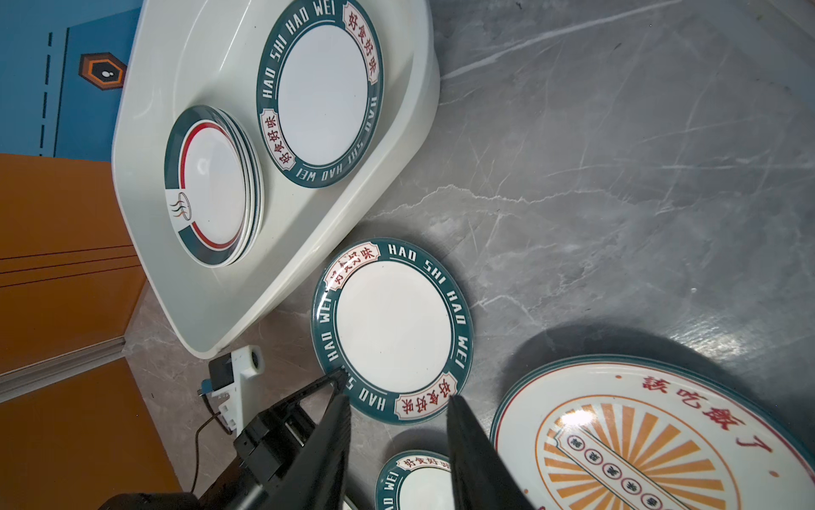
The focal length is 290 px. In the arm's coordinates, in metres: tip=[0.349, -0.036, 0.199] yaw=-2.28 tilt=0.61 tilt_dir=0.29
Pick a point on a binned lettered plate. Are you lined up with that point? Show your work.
Binned lettered plate: at (324, 92)
Spot straight below the gripper: (501, 279)
Error right in the picture ≈ -0.188 m
Error up in the picture ≈ 0.172 m
Picture right, in the arm's axes = (cos(yaw), sin(yaw)) = (cos(-2.28), sin(-2.28)) = (-0.651, -0.759)
Picture up, in the arm's axes = (-sin(yaw), cos(yaw)) = (0.759, -0.651)
Move = error right × picture right + error up × picture up = -0.188 × (-0.651, -0.759) + 0.172 × (0.759, -0.651) = (0.253, 0.031) m
New position = tip + move = (0.349, -0.036) + (0.253, 0.031) = (0.602, -0.005) m
Length of the move = √(0.253² + 0.031²) = 0.255 m
Lined up (within 0.02 m)? 0.255 ≥ 0.02, so no
